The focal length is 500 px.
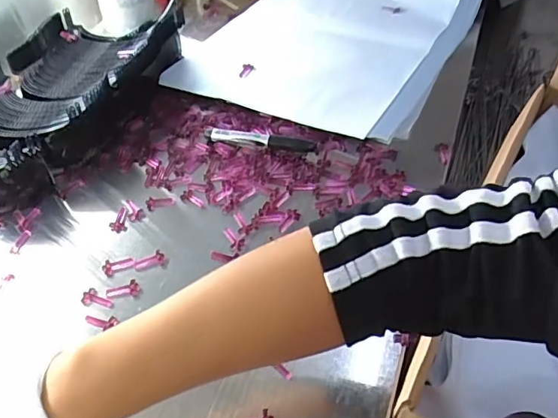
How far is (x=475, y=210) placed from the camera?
261 mm

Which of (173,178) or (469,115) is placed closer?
(173,178)

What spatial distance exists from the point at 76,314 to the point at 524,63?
2.941 feet

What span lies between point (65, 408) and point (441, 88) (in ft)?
2.01

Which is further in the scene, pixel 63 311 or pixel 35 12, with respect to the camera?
pixel 35 12

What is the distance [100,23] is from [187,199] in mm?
471

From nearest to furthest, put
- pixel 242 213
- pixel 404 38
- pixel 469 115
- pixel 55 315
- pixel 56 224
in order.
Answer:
1. pixel 55 315
2. pixel 242 213
3. pixel 56 224
4. pixel 404 38
5. pixel 469 115

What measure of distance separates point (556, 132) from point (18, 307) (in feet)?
1.96

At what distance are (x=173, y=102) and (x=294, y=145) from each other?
0.20 m

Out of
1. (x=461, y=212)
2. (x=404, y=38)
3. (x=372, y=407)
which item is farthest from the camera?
(x=404, y=38)

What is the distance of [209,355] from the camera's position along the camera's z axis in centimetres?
27.8

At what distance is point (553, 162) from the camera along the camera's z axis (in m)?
0.59

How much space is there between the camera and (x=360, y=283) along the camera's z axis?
0.27 m

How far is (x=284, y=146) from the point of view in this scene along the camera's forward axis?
0.57m

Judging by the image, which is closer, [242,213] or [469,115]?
[242,213]

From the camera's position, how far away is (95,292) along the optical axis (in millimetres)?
457

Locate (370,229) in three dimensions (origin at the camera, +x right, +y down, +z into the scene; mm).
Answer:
(49, 11, 274)

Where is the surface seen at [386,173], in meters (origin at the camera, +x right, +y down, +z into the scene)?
(0.114, -0.038, 0.547)

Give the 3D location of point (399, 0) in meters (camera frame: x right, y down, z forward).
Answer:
(0.193, -0.337, 0.826)

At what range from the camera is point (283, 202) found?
53.0 cm

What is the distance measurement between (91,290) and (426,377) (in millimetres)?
295

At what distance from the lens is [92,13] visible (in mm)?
829

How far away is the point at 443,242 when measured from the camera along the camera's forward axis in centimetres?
25.9
